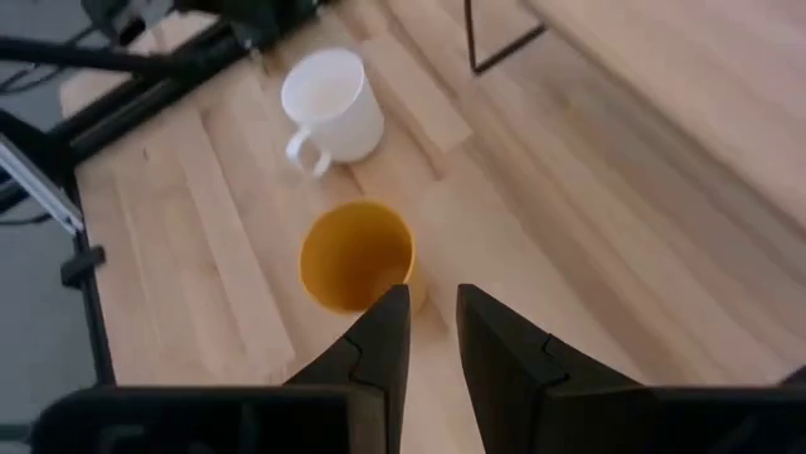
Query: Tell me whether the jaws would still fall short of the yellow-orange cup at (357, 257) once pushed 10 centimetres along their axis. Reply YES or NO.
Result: YES
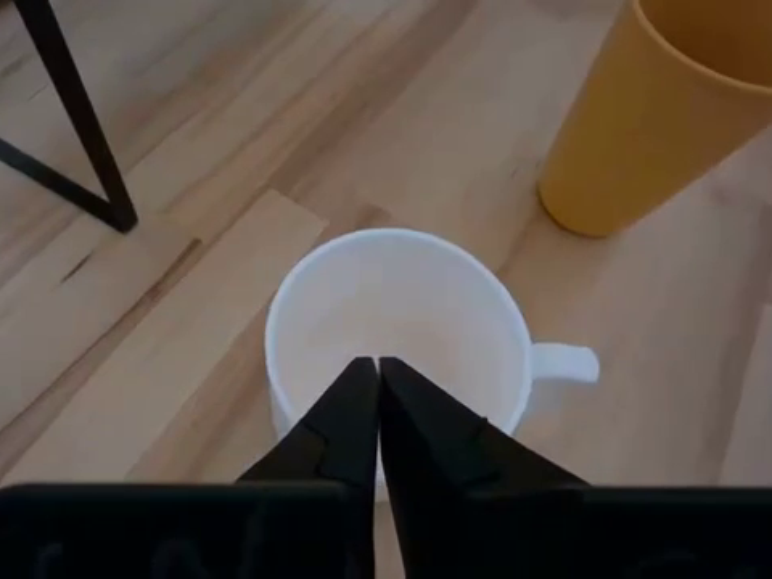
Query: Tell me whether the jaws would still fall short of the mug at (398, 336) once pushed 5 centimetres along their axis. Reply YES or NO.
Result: YES
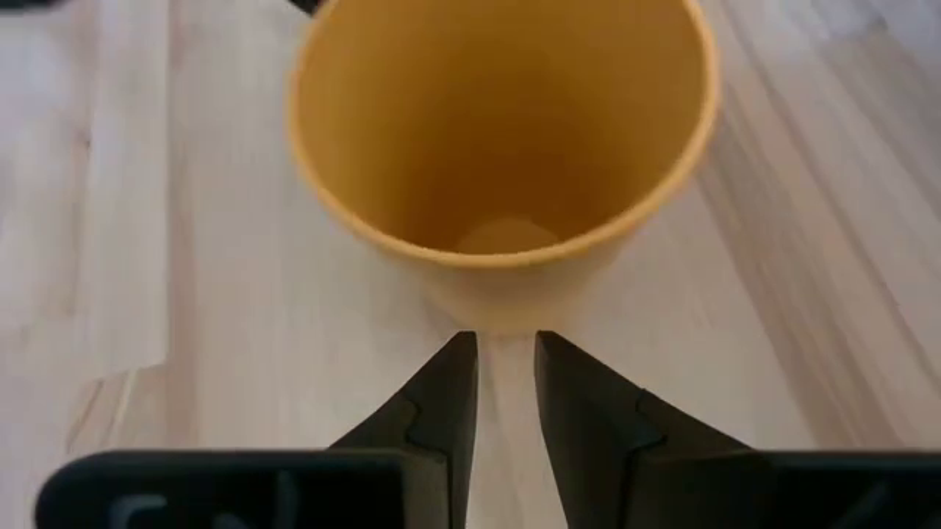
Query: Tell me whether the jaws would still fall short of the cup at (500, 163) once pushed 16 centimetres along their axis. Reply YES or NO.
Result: NO
